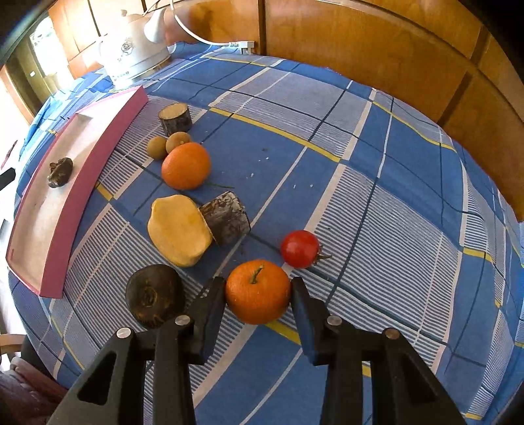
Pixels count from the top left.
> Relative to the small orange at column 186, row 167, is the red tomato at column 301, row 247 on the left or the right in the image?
right
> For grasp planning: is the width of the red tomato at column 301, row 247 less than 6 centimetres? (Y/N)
Y
